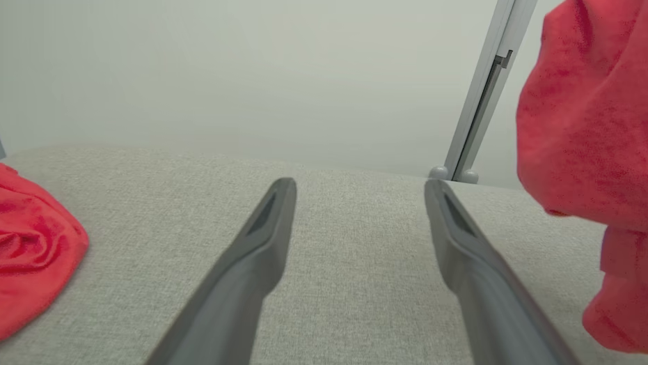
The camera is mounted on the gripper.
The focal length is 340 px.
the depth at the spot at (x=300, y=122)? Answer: 70.0 cm.
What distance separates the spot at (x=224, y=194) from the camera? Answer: 35.4 cm.
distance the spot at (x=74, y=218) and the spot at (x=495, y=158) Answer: 71.2 cm.
